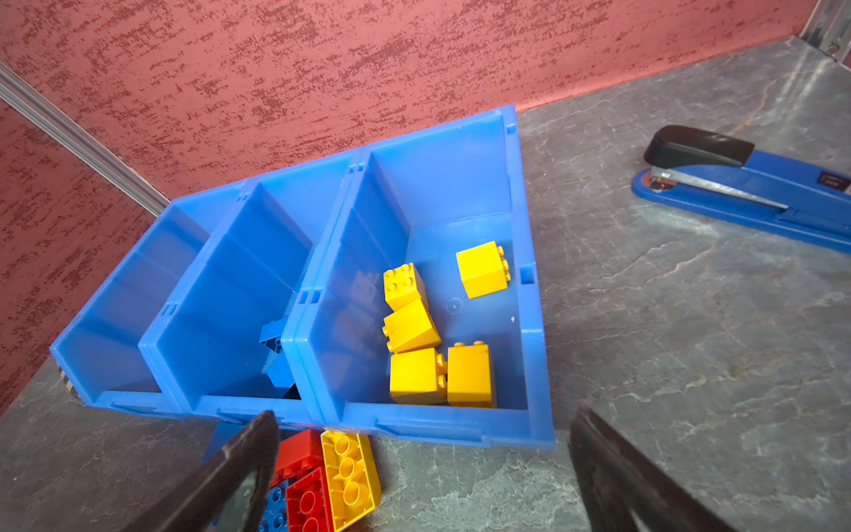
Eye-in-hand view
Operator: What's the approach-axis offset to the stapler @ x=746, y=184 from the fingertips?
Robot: 17.2 cm.
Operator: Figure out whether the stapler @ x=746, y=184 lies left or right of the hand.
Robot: Right.
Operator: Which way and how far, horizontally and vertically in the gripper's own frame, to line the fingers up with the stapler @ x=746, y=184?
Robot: Right: 25.2 cm / up: 3.4 cm.
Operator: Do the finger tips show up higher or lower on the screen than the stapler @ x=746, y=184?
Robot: Lower.
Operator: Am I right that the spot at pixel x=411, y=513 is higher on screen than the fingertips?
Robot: No.
